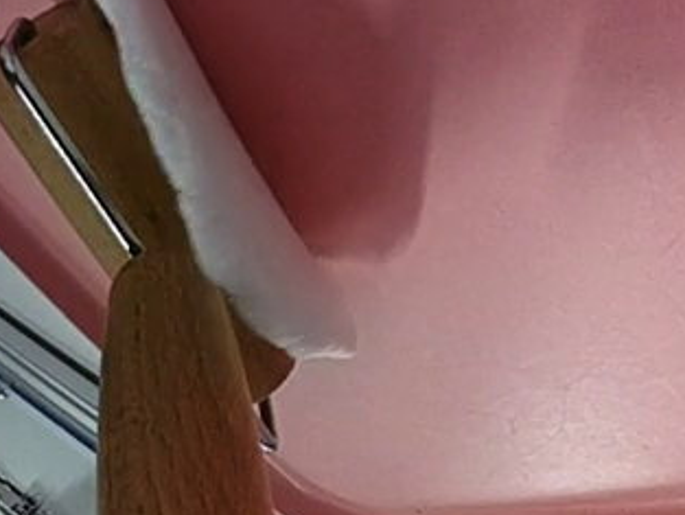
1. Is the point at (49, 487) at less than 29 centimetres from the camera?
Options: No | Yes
No
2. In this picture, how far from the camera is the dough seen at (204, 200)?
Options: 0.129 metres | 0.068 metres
0.129 metres
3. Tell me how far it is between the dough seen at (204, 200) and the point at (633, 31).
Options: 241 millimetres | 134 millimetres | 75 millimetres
75 millimetres
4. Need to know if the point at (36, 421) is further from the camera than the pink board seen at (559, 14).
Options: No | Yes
Yes
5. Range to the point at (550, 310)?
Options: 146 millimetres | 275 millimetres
146 millimetres
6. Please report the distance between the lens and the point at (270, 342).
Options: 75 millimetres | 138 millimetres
138 millimetres
